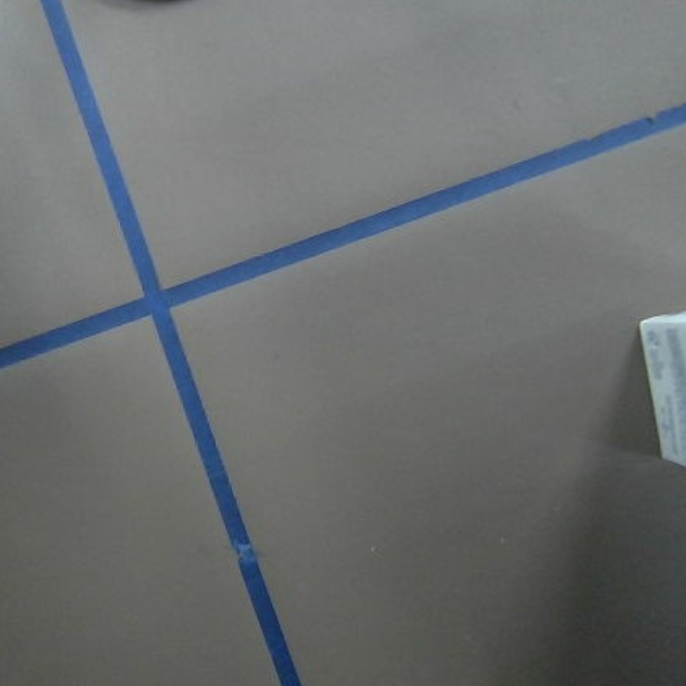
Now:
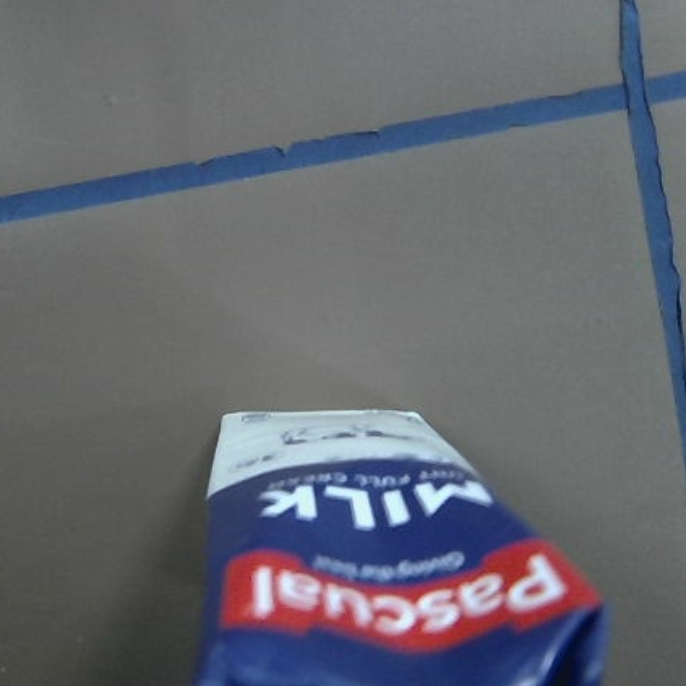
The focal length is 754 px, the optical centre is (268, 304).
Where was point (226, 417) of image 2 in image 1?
[644, 322]
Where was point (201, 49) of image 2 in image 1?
[580, 56]
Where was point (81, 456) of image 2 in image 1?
[537, 369]
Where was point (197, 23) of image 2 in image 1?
[573, 39]
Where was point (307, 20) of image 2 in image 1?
[653, 23]
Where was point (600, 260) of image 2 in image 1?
out of view
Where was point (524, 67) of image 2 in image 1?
out of view
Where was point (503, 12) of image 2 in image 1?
out of view
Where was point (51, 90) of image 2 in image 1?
[474, 104]
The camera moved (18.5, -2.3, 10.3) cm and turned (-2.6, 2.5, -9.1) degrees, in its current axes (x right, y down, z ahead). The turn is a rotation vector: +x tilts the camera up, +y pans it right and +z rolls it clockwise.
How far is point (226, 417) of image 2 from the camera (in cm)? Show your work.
In image 1: (644, 322)
Lens distortion: small
Corrected for the turn = (644, 322) rotated by (2.6, -2.5, 9.1) degrees = (599, 343)
Disparity in x = 599 − 226 = 373 px
Pixels from centre = 599 − 268 = 331 px
Depth = (focal length × move right − pixels from centre × move ahead) ÷ disparity = (754 × 18.5 − 331 × 10.3) ÷ 373 = (13949 − 3409.3) ÷ 373 = 10539.7 ÷ 373 = 28.3 cm
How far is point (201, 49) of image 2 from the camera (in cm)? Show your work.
In image 1: (580, 56)
Lens distortion: small
Corrected for the turn = (580, 56) rotated by (2.6, -2.5, 9.1) degrees = (584, 73)
Disparity in x = 584 − 201 = 383 px
Pixels from centre = 584 − 268 = 316 px
Depth = (focal length × move right − pixels from centre × move ahead) ÷ disparity = (754 × 18.5 − 316 × 10.3) ÷ 383 = (13949 − 3254.8) ÷ 383 = 10694.2 ÷ 383 = 27.9 cm
